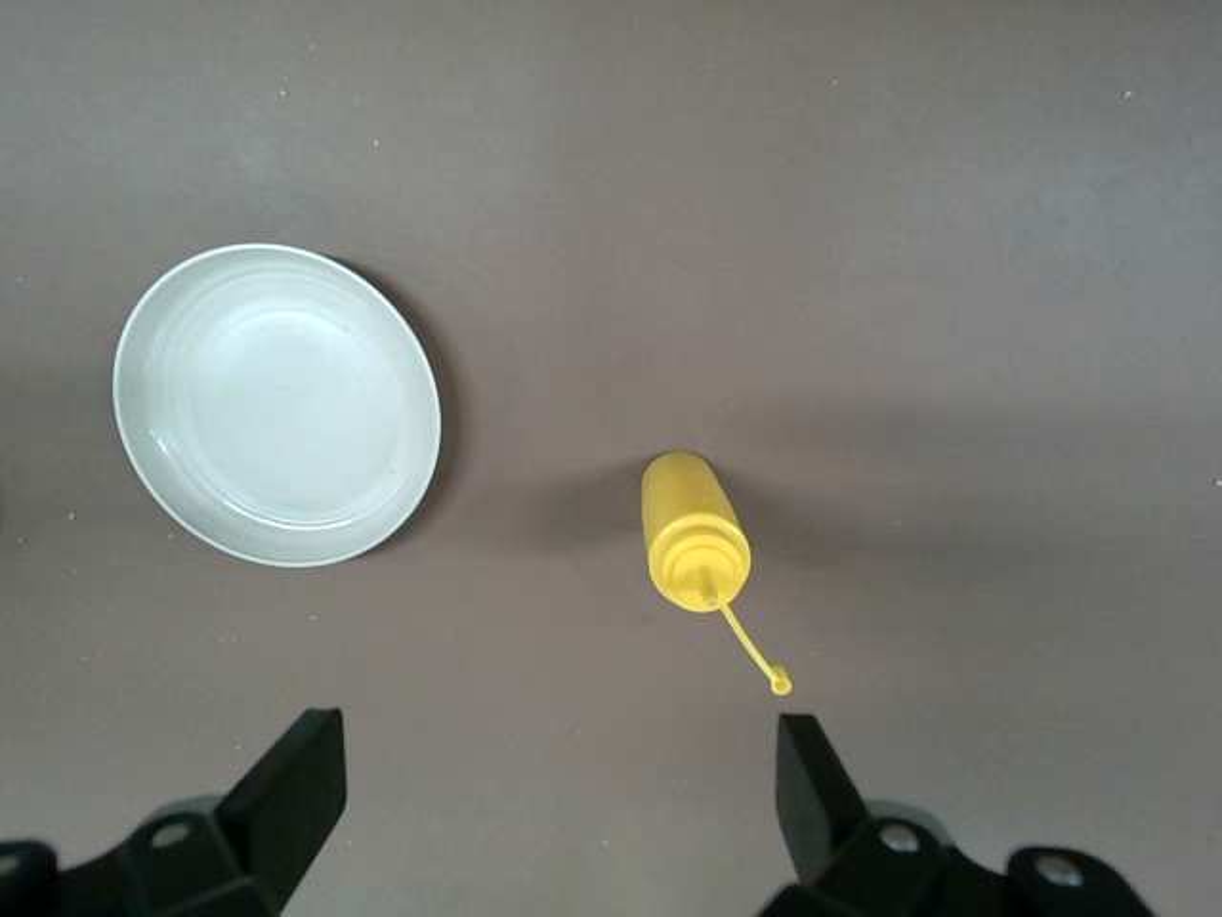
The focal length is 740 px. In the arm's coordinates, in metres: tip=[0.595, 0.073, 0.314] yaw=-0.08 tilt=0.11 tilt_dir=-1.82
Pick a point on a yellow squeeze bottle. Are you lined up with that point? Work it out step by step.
Yellow squeeze bottle: pixel (697, 545)
Going straight down, the gripper lands at: (603, 445)
Offset right in the image: about 0.045 m
Offset up in the image: about -0.015 m
Image right, in the arm's axes = (cos(yaw), sin(yaw)) = (cos(-0.08), sin(-0.08)) = (0.997, -0.080)
Image up, in the arm's axes = (-sin(yaw), cos(yaw)) = (0.080, 0.997)
Move = offset right * image right + offset up * image up = 0.045 * (0.997, -0.080) + (-0.015) * (0.080, 0.997) = (0.044, -0.019) m
New position = tip + move = (0.595, 0.073) + (0.044, -0.019) = (0.639, 0.054) m
Distance to move = sqrt(0.044^2 + (-0.019)^2) = 0.048 m
Lined up (within 0.02 m)? 0.048 >= 0.02, so no
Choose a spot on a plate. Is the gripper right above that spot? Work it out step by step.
Plate: pixel (277, 409)
Going straight down, the gripper lands at: (603, 445)
Offset right in the image: about -0.205 m
Offset up in the image: about 0.025 m
Image right, in the arm's axes = (cos(yaw), sin(yaw)) = (cos(-0.08), sin(-0.08)) = (0.997, -0.080)
Image up, in the arm's axes = (-sin(yaw), cos(yaw)) = (0.080, 0.997)
Move = offset right * image right + offset up * image up = -0.205 * (0.997, -0.080) + 0.025 * (0.080, 0.997) = (-0.202, 0.041) m
New position = tip + move = (0.595, 0.073) + (-0.202, 0.041) = (0.393, 0.114) m
Distance to move = sqrt((-0.202)^2 + 0.041^2) = 0.206 m
Lined up (within 0.02 m)? 0.206 >= 0.02, so no
